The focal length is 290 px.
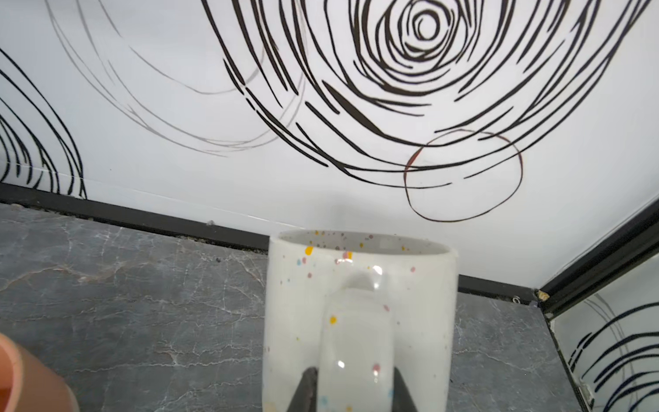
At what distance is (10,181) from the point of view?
362mm

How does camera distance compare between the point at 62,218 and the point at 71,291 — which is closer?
the point at 71,291

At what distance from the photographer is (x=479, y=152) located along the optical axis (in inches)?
10.98

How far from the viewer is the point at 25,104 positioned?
30.5 cm

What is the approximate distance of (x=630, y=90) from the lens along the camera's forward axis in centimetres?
22.5

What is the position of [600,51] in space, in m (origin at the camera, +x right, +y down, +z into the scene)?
(0.206, -0.110, 0.212)

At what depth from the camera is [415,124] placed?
10.62 inches

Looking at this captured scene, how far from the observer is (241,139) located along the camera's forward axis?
0.303 metres

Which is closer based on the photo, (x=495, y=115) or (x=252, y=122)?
(x=495, y=115)

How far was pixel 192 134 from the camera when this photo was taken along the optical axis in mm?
305

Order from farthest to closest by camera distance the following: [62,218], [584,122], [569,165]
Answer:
[62,218] → [569,165] → [584,122]

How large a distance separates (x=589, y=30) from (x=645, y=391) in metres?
0.347

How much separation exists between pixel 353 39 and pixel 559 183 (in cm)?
24.8

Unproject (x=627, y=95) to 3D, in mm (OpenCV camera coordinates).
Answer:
(246, -85, 227)

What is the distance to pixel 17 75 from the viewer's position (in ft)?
0.944

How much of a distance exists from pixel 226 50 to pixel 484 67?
0.688 feet

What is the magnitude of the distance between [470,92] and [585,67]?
86 mm
